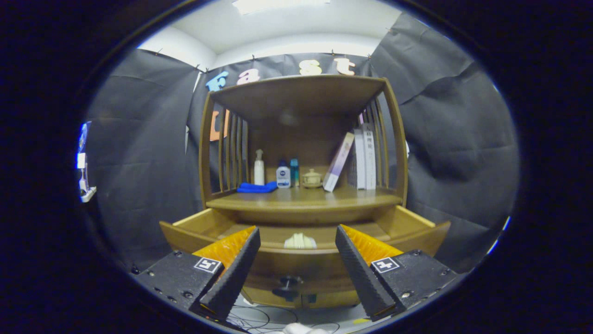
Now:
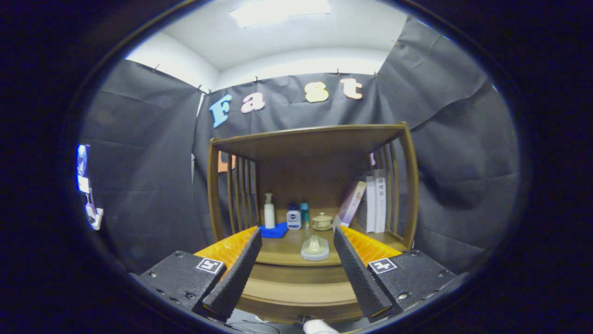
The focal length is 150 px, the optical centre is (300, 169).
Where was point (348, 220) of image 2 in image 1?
[337, 170]
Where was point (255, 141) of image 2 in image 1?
[249, 91]
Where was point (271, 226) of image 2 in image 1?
[260, 183]
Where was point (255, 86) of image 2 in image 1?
[251, 64]
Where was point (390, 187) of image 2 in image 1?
[378, 139]
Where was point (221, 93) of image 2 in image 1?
[218, 71]
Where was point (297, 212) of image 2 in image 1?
[287, 169]
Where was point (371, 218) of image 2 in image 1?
[361, 172]
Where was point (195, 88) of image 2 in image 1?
[193, 67]
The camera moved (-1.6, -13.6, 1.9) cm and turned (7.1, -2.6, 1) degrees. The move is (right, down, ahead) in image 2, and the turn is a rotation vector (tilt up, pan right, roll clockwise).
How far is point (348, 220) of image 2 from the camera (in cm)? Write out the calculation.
In image 1: (337, 170)
Lens distortion: too large to triangulate
Depth ≈ 47.7 cm
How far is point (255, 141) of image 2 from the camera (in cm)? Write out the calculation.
In image 1: (249, 91)
Lens distortion: too large to triangulate
Depth ≈ 40.3 cm
